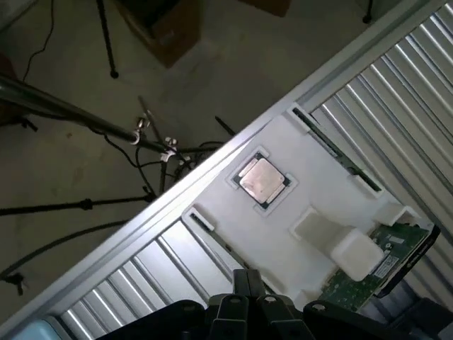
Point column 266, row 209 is 1.7 cm above the table.
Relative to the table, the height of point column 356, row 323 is 25.2 cm.
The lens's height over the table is 34.4 cm.
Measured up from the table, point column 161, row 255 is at 0.0 cm.
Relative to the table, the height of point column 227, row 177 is 1.7 cm.
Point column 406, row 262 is 8.1 cm above the table.
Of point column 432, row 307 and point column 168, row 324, point column 432, row 307 is lower.
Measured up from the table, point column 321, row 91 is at 0.0 cm.
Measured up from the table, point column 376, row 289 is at 8.4 cm.
